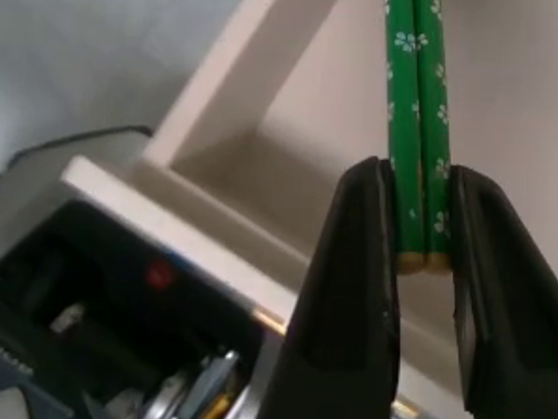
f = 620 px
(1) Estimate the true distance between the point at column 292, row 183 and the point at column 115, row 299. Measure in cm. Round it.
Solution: approximately 35 cm
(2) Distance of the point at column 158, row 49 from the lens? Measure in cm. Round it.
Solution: approximately 94 cm
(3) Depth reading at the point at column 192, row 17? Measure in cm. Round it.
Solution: approximately 93 cm
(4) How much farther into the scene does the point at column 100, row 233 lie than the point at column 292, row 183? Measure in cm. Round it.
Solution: approximately 22 cm
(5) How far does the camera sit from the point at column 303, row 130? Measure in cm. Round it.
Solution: approximately 55 cm
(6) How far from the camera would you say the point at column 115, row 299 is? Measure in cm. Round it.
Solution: approximately 79 cm
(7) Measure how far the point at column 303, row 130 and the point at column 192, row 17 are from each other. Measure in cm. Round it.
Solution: approximately 47 cm
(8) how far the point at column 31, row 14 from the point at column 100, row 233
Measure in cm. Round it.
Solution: approximately 41 cm
